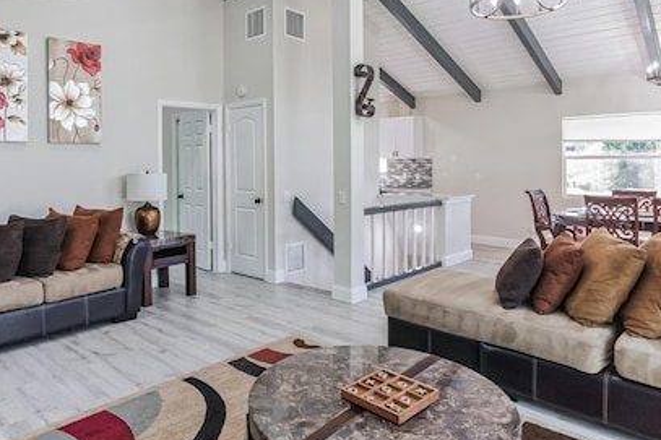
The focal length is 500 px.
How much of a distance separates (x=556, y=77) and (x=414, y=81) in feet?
7.67

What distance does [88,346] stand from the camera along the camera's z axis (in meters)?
3.76

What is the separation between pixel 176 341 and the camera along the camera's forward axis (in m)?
3.89

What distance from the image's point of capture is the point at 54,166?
4757mm

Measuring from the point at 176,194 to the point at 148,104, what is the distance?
1579mm

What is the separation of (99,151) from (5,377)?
2.58m

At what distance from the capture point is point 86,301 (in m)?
4.04

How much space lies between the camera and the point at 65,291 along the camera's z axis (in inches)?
154

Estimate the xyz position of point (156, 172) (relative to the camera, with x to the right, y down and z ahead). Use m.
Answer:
(-1.95, -0.53, 5.44)

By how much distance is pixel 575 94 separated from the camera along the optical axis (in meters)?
7.83

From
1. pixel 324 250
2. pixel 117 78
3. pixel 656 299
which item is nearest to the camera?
pixel 656 299

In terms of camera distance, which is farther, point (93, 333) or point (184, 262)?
point (184, 262)

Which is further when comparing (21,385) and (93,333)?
(93,333)

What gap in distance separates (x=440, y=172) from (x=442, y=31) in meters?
2.99

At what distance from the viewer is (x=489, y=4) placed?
20.7ft

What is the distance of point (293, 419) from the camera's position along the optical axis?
70.0 inches

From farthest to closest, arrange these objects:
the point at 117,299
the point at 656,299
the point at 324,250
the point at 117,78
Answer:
the point at 324,250 → the point at 117,78 → the point at 117,299 → the point at 656,299

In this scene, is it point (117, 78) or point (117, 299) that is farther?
point (117, 78)

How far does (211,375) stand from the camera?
3.26 m

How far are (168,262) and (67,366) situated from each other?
175 cm

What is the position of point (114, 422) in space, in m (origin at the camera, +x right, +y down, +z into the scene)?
(-1.14, 1.05, 2.67)

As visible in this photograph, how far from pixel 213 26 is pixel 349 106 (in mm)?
2348

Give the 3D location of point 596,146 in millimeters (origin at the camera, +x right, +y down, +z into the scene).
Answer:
(3988, -1127, 7746)
